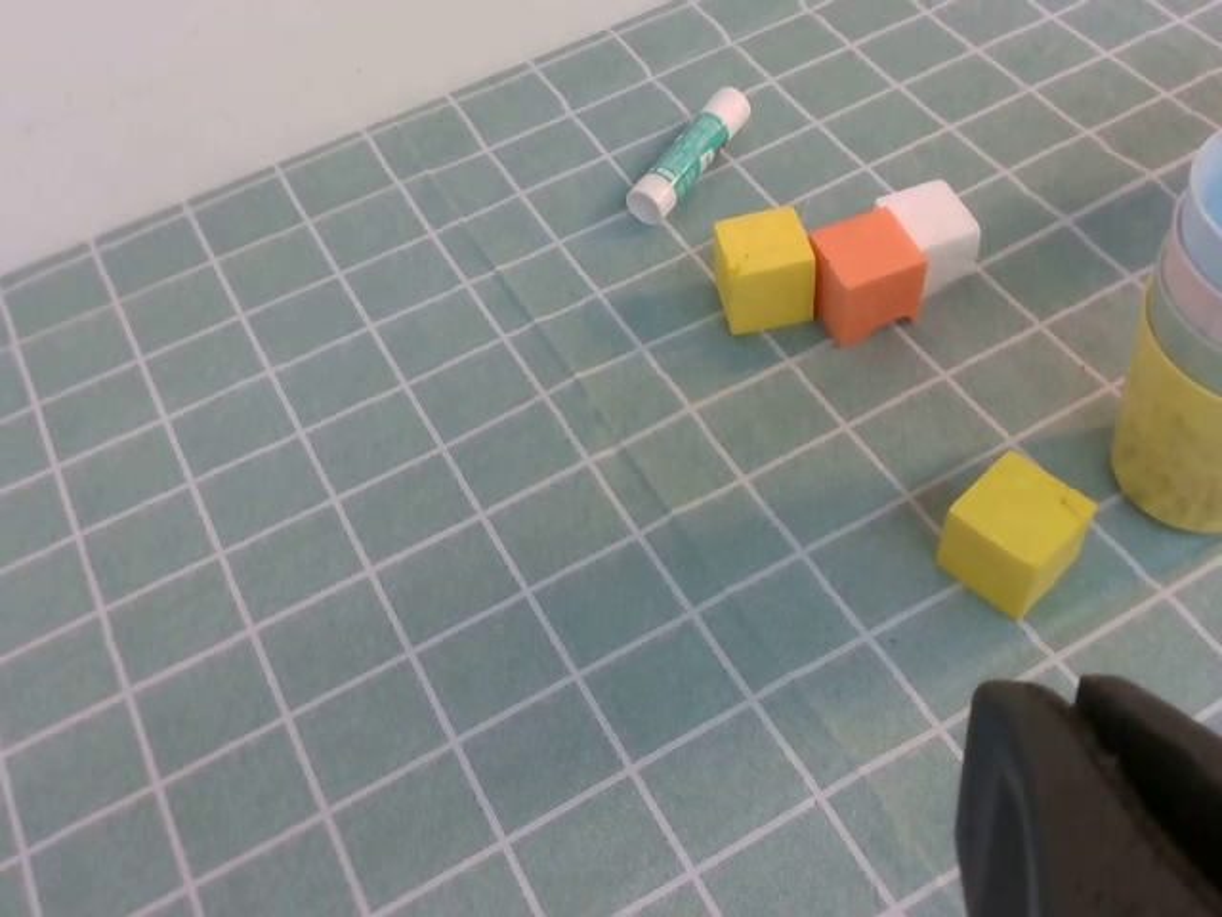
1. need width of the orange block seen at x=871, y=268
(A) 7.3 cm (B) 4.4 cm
B
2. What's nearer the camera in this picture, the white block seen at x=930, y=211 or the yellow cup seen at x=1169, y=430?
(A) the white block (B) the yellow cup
B
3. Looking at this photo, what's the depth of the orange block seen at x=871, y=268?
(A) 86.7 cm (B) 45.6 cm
B
